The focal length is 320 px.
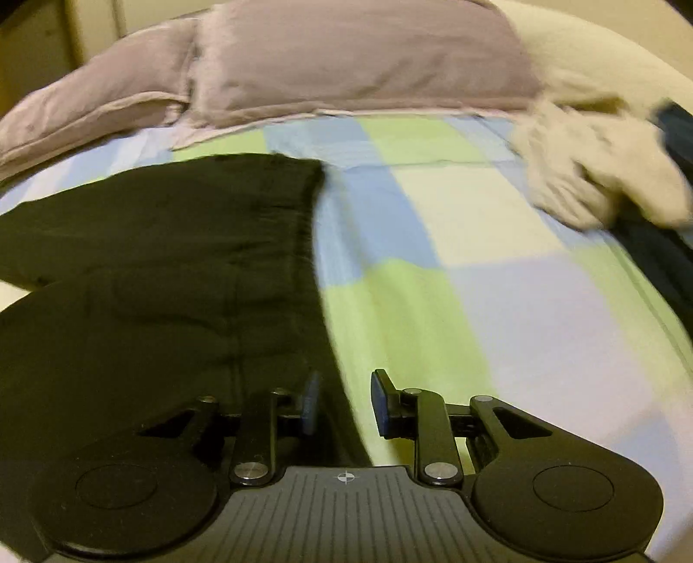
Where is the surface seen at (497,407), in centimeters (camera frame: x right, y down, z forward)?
(4.5, 3.2, 8.5)

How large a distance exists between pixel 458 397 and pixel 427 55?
1.972ft

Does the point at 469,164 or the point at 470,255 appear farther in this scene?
the point at 469,164

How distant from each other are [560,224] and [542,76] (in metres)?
0.48

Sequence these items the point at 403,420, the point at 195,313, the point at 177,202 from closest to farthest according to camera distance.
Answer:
1. the point at 403,420
2. the point at 195,313
3. the point at 177,202

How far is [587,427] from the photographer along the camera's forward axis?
161 mm

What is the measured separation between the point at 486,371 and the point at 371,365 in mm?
76

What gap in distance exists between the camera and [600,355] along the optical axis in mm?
195

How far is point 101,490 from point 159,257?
244mm

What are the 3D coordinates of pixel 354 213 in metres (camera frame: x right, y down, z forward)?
(0.008, -0.083, 0.302)

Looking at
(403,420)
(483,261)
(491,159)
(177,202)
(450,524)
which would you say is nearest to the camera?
(450,524)

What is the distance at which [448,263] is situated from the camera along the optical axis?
258 millimetres

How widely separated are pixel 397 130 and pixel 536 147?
21.2 cm

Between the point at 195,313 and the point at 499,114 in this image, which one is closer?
the point at 195,313

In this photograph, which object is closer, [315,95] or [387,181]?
[387,181]

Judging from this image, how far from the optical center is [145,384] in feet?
0.56

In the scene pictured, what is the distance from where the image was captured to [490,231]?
0.946 ft

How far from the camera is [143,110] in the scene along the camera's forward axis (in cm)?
45.0

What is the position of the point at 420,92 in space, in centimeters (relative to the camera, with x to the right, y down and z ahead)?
(13.1, -36.4, 47.4)

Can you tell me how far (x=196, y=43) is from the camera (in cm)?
53.8

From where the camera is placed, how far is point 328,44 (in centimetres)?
44.8

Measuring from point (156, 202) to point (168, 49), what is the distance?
0.50 m

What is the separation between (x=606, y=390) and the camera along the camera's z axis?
0.17 metres
